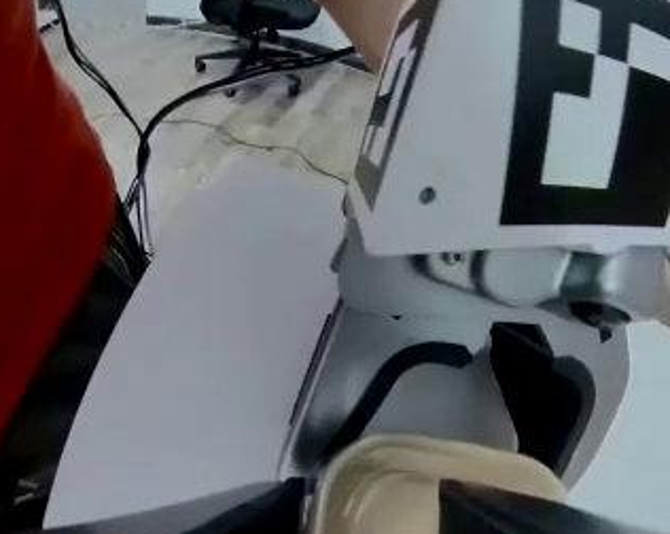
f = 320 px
viewer distance to the spot at pixel (147, 185) = 127.1 cm
range to the spot at pixel (310, 246) = 20.5 cm
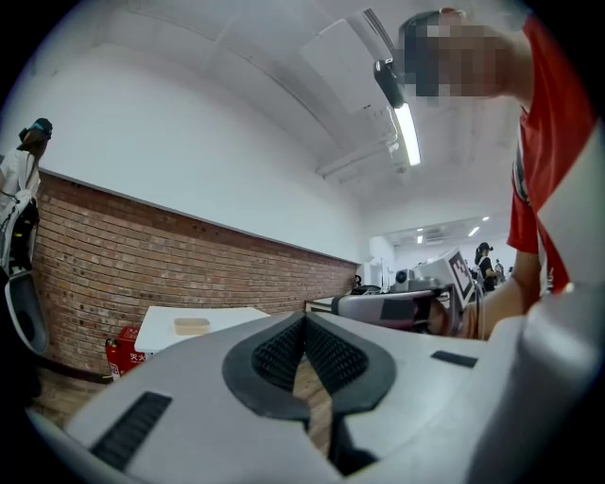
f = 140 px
viewer distance to the spot at pixel (215, 199) = 107.7 cm
range to the spot at pixel (185, 246) = 97.2 cm
